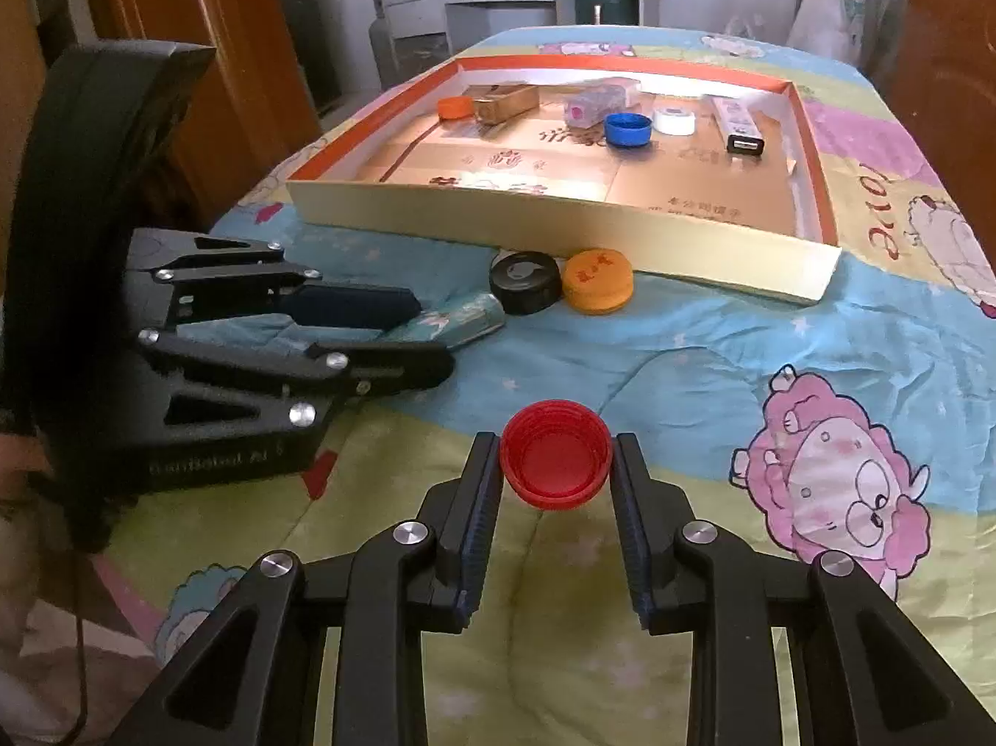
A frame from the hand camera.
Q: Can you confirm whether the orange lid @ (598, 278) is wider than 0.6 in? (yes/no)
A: yes
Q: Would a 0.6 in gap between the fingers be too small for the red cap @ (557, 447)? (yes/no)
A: yes
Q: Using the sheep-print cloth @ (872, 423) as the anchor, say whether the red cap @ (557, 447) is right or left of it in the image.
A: left
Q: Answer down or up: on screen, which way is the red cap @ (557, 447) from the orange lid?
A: down
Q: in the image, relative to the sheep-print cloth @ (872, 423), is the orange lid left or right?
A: left
